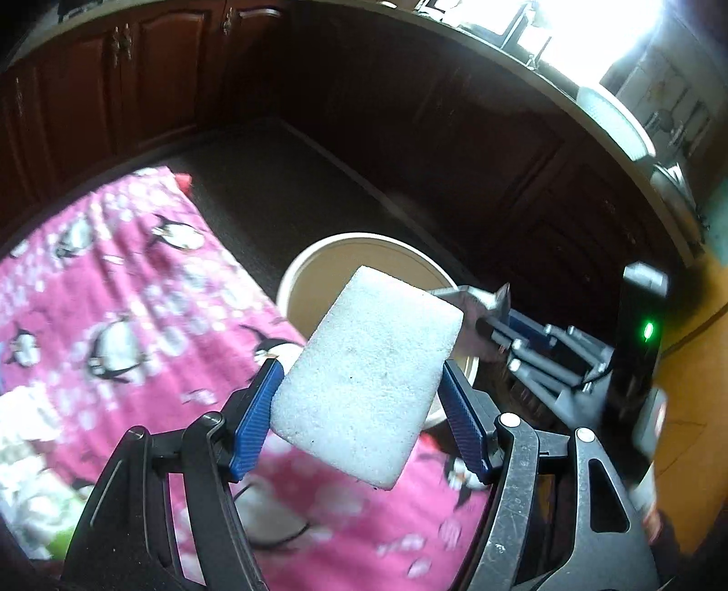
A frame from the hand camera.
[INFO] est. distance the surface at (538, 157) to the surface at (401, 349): 0.85 m.
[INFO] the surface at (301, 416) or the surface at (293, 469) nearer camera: The surface at (301, 416).
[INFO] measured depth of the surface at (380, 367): 0.11 m.
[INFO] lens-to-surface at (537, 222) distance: 0.74 m.
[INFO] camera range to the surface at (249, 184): 0.99 m.
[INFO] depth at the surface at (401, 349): 0.11 m.
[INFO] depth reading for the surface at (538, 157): 0.63 m.
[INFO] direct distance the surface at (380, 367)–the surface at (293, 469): 0.09 m.
